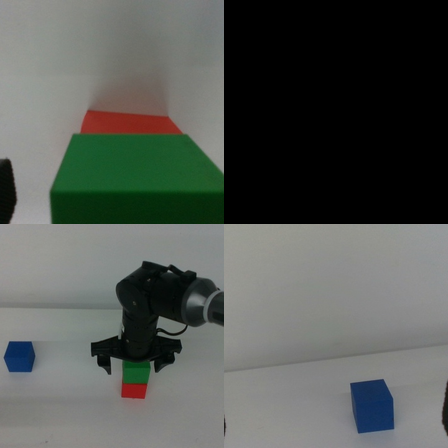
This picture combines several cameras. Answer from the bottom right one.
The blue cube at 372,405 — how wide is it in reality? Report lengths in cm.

5.4 centimetres

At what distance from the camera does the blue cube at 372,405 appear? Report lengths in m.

0.371 metres

